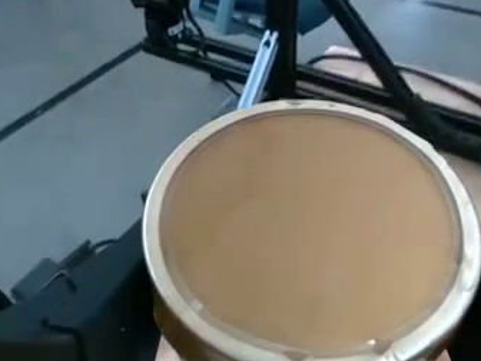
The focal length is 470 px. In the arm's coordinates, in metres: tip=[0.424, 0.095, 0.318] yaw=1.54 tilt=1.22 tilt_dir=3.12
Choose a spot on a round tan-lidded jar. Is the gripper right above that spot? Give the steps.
Round tan-lidded jar: pixel (311, 229)
Going straight down, the gripper lands at: (302, 241)
Error right in the picture ≈ -0.001 m
Error up in the picture ≈ -0.014 m, after correcting for the viewing angle (in raw pixels, the point is above the landing spot)
Picture right, in the arm's axes = (cos(yaw), sin(yaw)) = (cos(1.54), sin(1.54)) = (0.031, 1.000)
Picture up, in the arm's axes = (-sin(yaw), cos(yaw)) = (-1.000, 0.031)
Move = error right × picture right + error up × picture up = -0.001 × (0.031, 1.000) + (-0.014) × (-1.000, 0.031) = (0.014, -0.001) m
Goal = tip + move = (0.424, 0.095) + (0.014, -0.001) = (0.438, 0.094) m
Length of the move = √(0.014² + (-0.001)²) = 0.014 m
Lined up (within 0.02 m)? 0.014 < 0.02, so yes
